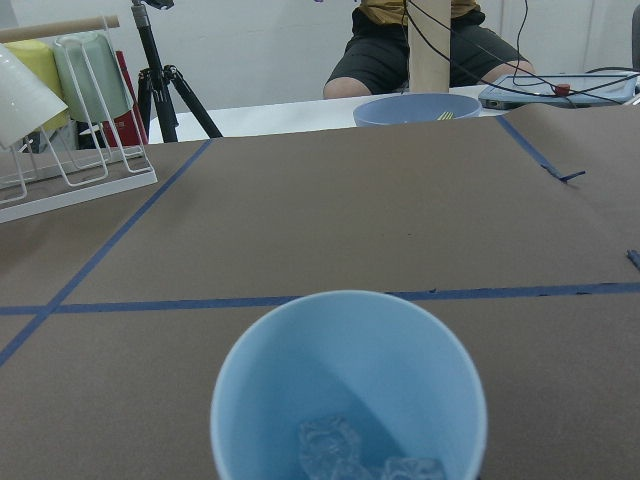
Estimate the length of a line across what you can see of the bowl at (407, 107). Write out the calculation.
Actual size ≈ 19.8 cm
Edge pixels: (353, 113), (478, 101)
Size in pixels = √((478 − 353)² + (113 − 101)²) = 126 px
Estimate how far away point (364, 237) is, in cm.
37.4
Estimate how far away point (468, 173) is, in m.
0.466
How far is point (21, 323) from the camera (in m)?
0.320
